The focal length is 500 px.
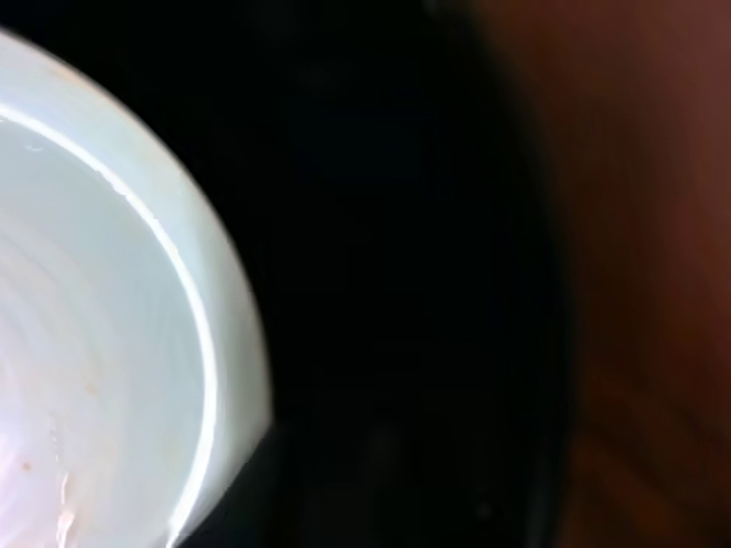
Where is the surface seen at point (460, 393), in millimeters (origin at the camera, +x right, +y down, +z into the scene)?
(30, 39, 164)

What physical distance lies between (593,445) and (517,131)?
0.389 ft

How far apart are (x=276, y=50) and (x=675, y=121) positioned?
0.16 meters

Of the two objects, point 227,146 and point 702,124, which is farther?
point 702,124

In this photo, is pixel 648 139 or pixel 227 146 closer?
pixel 227 146

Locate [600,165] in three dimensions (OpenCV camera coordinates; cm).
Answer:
(8.5, -4.0, 18.8)

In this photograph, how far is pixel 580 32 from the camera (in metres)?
0.18

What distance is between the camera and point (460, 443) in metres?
0.16

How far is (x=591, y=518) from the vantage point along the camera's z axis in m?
0.19

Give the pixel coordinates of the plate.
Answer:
(5, 305)

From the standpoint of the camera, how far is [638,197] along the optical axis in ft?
0.64

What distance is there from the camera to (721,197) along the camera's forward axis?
8.26 inches

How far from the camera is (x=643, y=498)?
0.20 meters

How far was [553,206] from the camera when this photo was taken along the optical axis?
18.1cm

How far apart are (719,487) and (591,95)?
0.17 metres

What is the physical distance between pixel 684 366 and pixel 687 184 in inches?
2.81

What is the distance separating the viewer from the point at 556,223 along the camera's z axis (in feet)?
0.59
